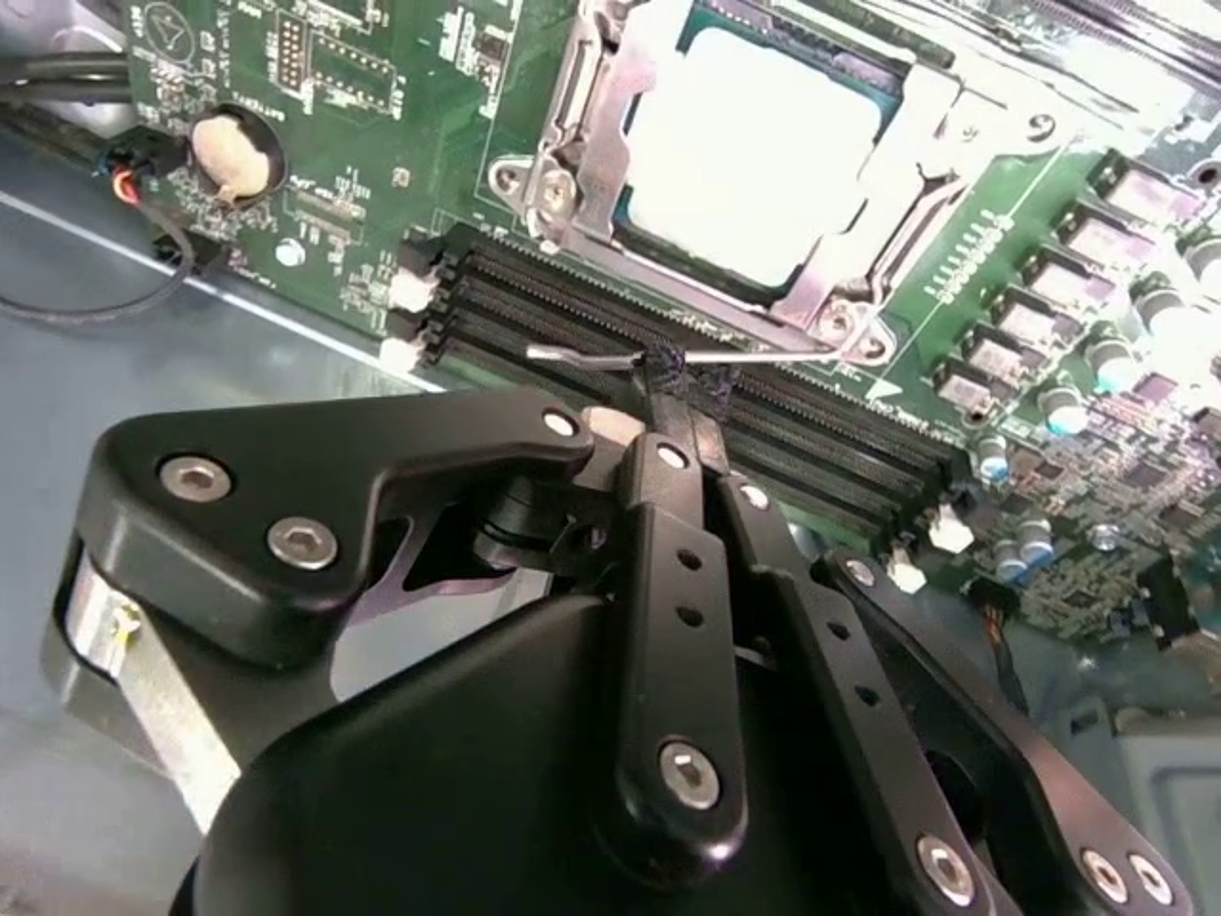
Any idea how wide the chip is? 4.7 centimeters.
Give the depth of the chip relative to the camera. 14.8 centimeters.
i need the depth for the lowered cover 15.3 centimeters.
